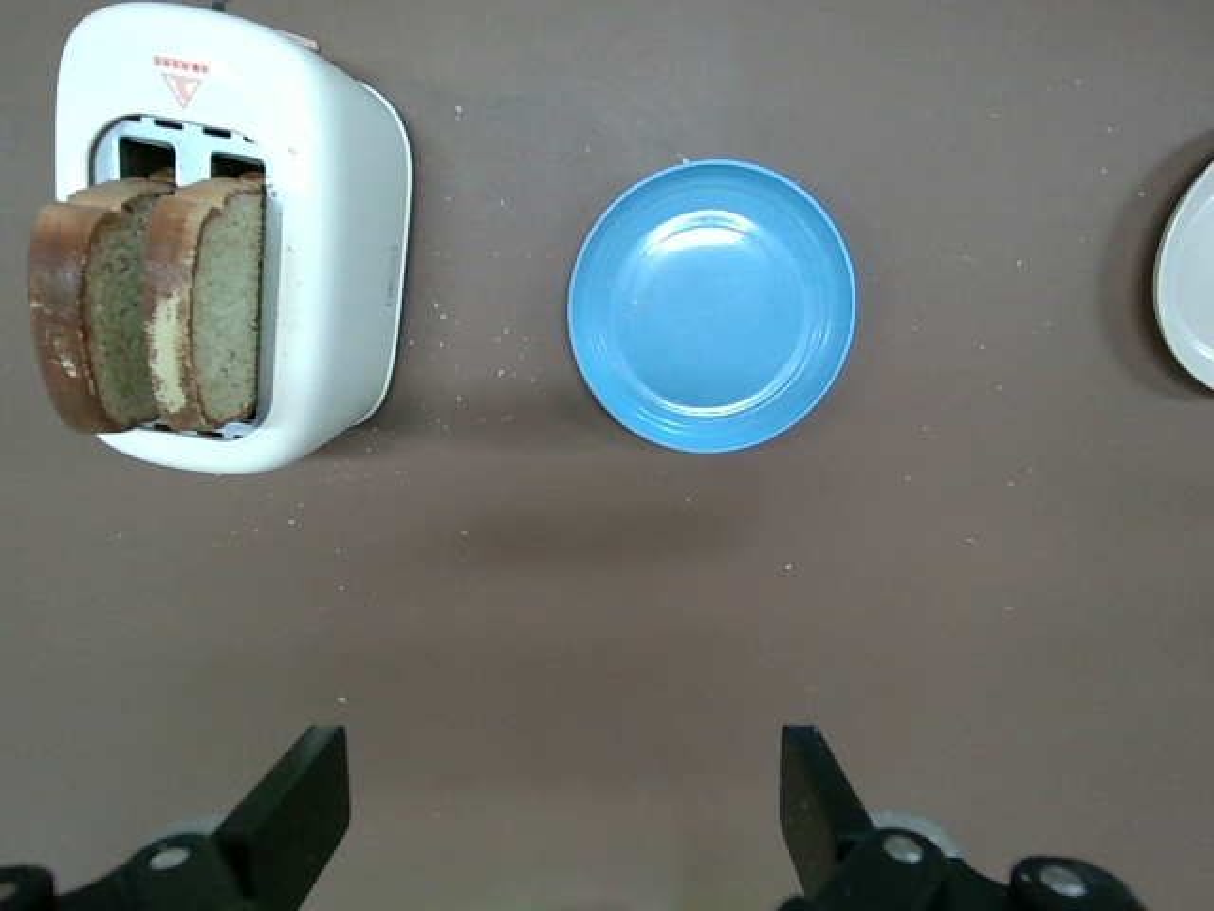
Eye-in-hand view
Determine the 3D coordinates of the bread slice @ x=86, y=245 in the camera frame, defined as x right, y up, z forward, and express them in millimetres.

(-207, 85, 285)

